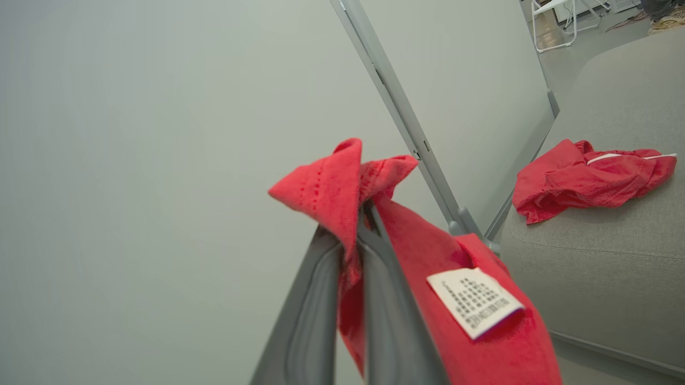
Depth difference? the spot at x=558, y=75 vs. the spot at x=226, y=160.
1.614 m

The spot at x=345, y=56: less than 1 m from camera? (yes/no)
Yes

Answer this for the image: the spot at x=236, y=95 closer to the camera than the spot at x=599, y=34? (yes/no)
Yes

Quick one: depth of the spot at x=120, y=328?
0.364 m

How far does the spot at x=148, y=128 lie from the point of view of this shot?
0.385 m

